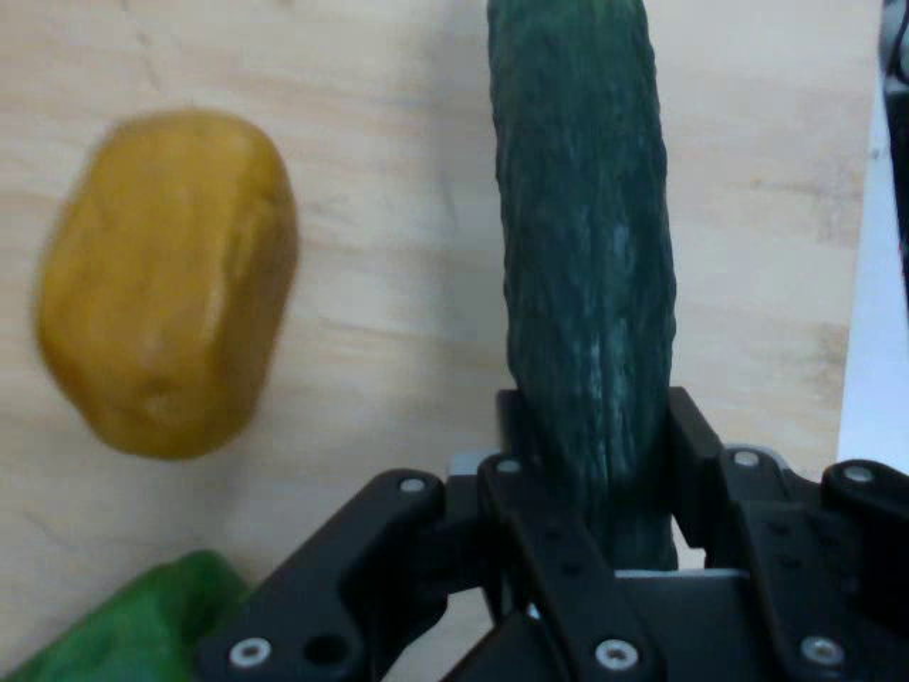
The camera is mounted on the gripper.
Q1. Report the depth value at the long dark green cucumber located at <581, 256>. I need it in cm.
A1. Around 16.9 cm.

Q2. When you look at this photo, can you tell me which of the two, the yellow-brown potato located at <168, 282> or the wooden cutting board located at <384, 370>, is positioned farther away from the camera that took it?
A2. Farther: the wooden cutting board

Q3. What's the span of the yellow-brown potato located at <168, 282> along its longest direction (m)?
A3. 0.084 m, roughly.

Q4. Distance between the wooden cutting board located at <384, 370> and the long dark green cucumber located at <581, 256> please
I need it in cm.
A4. 8.0 cm

